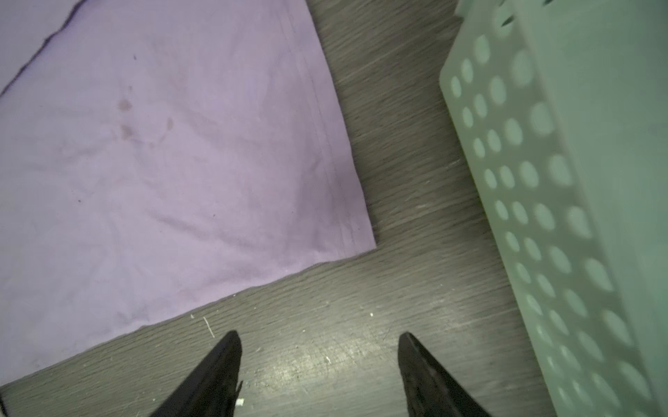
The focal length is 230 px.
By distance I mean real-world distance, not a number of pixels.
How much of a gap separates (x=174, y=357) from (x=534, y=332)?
242 millimetres

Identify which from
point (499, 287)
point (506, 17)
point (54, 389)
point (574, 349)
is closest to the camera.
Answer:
point (506, 17)

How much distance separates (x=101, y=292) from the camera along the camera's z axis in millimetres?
201

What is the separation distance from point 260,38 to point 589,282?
19.3 centimetres

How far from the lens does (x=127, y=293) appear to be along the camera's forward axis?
0.638ft

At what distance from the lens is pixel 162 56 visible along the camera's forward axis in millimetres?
172

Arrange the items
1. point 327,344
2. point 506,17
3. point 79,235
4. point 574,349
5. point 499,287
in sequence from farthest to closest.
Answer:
point 79,235
point 327,344
point 499,287
point 574,349
point 506,17

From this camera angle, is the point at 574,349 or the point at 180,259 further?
the point at 180,259

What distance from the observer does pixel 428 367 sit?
6.8 centimetres

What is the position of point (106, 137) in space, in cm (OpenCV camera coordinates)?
(-17.4, -5.5, 18.9)

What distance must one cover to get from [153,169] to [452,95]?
207mm

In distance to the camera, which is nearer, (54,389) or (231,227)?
(231,227)

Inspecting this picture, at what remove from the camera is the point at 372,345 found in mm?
150

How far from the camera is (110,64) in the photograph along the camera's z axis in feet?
0.604

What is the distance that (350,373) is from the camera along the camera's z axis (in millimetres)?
155

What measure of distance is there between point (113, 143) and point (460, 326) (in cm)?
27.9

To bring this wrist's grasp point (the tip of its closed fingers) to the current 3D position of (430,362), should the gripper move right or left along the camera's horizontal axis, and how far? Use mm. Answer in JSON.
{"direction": "right", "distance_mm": 34}

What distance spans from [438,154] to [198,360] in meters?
0.221

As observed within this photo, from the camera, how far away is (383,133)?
14.1 cm

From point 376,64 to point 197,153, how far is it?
134 mm

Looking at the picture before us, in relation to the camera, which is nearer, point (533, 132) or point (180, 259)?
point (533, 132)

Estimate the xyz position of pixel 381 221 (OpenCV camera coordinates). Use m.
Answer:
(0.037, 0.007, 0.145)

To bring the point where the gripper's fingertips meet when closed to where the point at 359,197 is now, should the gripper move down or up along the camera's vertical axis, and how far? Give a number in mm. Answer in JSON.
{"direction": "up", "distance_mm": 58}

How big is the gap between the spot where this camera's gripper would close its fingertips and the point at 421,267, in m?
0.079

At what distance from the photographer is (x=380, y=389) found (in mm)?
151

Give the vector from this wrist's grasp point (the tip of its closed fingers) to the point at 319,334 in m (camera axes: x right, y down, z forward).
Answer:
(0.000, 0.029, 0.064)

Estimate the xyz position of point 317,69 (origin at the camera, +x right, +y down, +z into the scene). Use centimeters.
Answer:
(-0.2, -8.3, 14.7)
